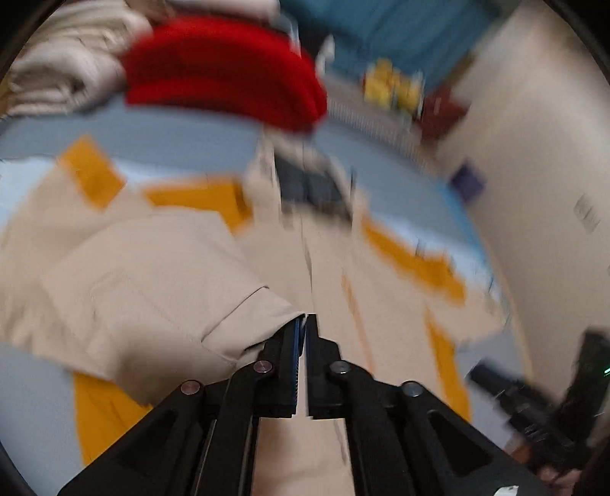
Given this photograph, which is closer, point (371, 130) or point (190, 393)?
point (190, 393)

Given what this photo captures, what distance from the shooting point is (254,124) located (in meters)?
0.56

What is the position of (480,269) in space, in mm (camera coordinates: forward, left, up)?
(748, -709, -45)

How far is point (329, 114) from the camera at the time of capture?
0.90 m

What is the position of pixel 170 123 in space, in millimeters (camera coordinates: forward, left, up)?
(408, 306, 309)

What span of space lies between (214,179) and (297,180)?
147mm

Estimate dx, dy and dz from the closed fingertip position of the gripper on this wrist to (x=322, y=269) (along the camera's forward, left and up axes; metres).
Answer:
(0.227, -0.029, 0.019)

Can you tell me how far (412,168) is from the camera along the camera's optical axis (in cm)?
100.1

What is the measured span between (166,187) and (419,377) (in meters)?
0.51

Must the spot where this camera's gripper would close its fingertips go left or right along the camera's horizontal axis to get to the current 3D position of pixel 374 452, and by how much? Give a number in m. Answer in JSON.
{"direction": "right", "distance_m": 0.018}

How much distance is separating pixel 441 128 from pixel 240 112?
116.7 centimetres

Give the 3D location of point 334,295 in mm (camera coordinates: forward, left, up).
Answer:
(341, -46, -55)

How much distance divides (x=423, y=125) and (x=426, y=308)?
123.0 centimetres

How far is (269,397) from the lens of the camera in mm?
66

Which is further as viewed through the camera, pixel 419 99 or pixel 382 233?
pixel 419 99

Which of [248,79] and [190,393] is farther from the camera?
[248,79]

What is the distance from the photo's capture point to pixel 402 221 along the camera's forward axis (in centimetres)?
60.3

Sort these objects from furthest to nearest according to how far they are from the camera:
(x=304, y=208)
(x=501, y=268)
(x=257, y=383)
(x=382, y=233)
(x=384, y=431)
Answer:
(x=501, y=268) > (x=382, y=233) > (x=304, y=208) > (x=257, y=383) > (x=384, y=431)

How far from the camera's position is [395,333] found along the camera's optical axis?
1.166 feet

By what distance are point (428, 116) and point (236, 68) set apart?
121.1cm

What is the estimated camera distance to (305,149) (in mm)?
516

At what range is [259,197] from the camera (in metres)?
0.35

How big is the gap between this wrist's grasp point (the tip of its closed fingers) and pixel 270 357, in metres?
0.05

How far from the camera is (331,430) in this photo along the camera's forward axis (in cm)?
22.2

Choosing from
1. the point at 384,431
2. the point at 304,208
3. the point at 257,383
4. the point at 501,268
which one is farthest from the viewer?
the point at 501,268

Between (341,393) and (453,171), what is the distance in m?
1.52

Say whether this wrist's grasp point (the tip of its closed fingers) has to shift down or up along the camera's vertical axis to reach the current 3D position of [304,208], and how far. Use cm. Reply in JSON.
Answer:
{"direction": "up", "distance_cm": 12.5}
